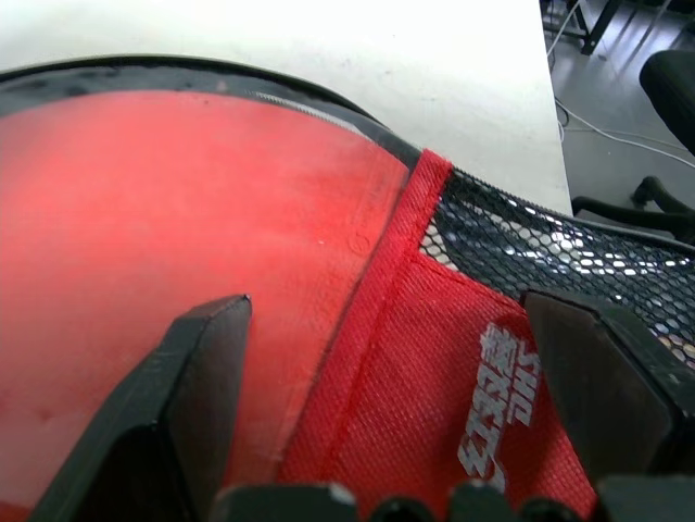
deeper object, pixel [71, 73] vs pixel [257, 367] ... pixel [71, 73]
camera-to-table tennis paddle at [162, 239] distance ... 118 mm
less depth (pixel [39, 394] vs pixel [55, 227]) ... pixel [39, 394]
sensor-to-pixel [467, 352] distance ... 108 mm
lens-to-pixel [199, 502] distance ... 64 mm
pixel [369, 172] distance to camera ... 139 mm
